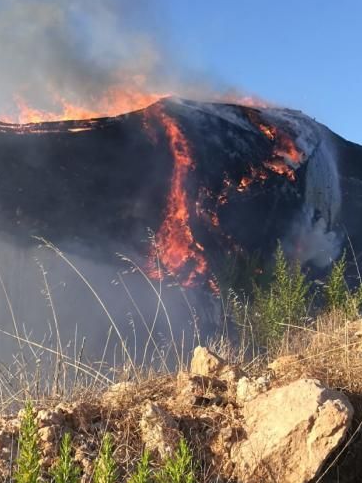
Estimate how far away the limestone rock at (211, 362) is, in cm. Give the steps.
Endpoints: (190, 360), (239, 369)
Actual size ≈ 28.1 cm
Size in the image = sqrt((239 - 190)^2 + (369 - 360)^2) = 50 px
Focal length ≈ 710 px
Distance = focal length * actual size / size in the image = 710 * 28.1 / 50 = 399.0 cm
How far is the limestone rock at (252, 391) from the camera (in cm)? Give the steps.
Endpoints: (236, 401), (270, 380)
Actual size ≈ 20.5 cm
Size in the image = sqrt((270 - 236)^2 + (401 - 380)^2) = 40 px
Distance = focal length * actual size / size in the image = 710 * 20.5 / 40 = 363.9 cm
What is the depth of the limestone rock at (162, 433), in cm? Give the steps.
Endpoints: (160, 406), (160, 457)
Actual size ≈ 23.5 cm
Size in the image = 457 - 406 = 51 px
Distance = focal length * actual size / size in the image = 710 * 23.5 / 51 = 327.2 cm
